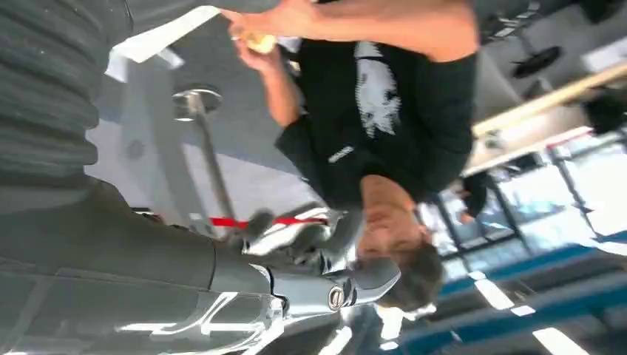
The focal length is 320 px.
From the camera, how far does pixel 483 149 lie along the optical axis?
2758 mm

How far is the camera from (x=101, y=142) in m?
2.17

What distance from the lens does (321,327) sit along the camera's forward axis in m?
4.86

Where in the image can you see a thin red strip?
[296,220]

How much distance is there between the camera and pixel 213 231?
141.3 cm

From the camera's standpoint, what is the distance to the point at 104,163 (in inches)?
96.31

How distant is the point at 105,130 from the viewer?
206.0 centimetres
